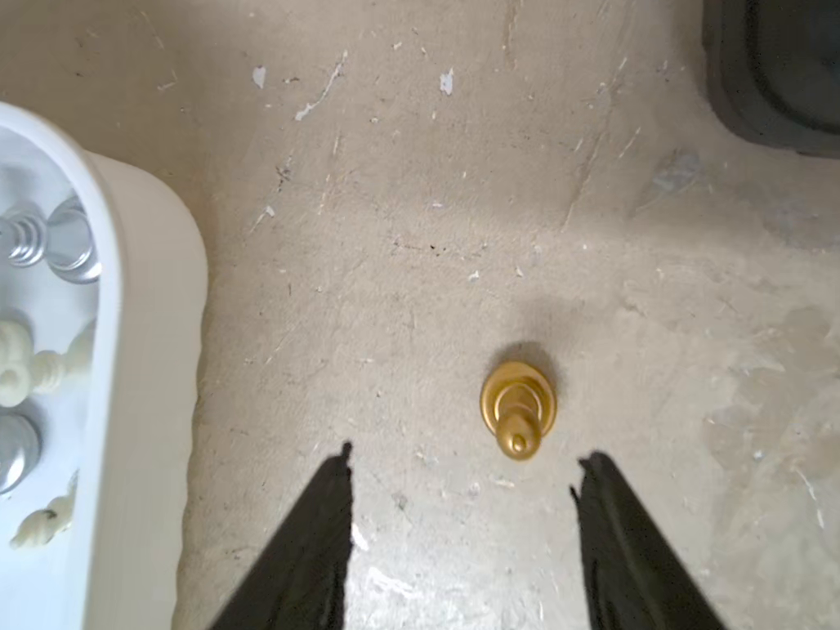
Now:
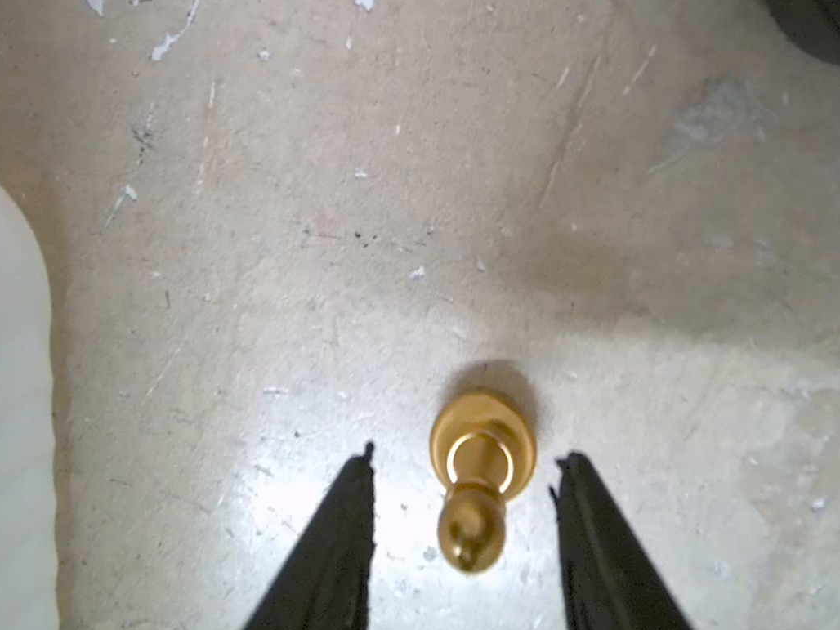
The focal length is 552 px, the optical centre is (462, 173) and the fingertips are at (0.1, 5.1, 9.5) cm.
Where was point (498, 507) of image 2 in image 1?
[537, 425]
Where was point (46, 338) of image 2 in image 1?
[200, 317]
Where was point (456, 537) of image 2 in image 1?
[508, 434]
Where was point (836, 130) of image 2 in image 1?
[760, 187]
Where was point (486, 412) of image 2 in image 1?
[522, 371]
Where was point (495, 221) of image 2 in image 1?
[530, 241]
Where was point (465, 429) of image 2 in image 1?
[506, 383]
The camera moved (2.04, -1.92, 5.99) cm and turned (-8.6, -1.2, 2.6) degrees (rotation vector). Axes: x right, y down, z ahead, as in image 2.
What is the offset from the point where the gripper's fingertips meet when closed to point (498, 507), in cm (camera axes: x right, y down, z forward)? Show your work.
Same point in image 1: (537, 425)
Lens distortion: small
Without the rotation = (537, 425) rotated by (8.6, 1.2, -2.6) degrees = (553, 328)
Disparity in y = 328 - 507 = -179 px
Pixels from centre = 328 - 173 = 155 px
Depth = (focal length · move down - pixels from centre · move ahead) / disparity = (552 · (-1.92) - 155 · 5.99) / (-179) = (-1059.84 - 928.45) / (-179) = -1988.29 / (-179) = 11.1 cm
Right of the camera ≈ 0.7 cm
Down from the camera ≈ 6.3 cm
From the fingertips = (right, down, depth) - fingertips = (0.7, 6.3, 11.1) - (0.1, 5.1, 9.5) = (0.6, 1.2, 1.6) cm
Between the fingers? maybe
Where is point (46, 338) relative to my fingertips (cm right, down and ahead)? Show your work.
Same point in image 1: (200, 317)
Lens distortion: small
Without the rotation = (200, 317) rotated by (8.6, 1.2, -2.6) degrees = (226, 241)
Disparity in x = 226 - 46 = 180 px
Pixels from centre = 226 - 462 = -236 px
Depth = (focal length · move right - pixels from centre · move ahead) / disparity = (552 · 2.04 - (-236) · 5.99) / 180 = (1126.08 - (-1413.64)) / 180 = 2539.72 / 180 = 14.1 cm
Right of the camera ≈ -10.7 cm
Down from the camera ≈ 4.0 cm
From the fingertips = (right, down, depth) - fingertips = (-10.7, 4.0, 14.1) - (0.1, 5.1, 9.5) = (-10.8, -1.1, 4.6) cm
Between the fingers? no
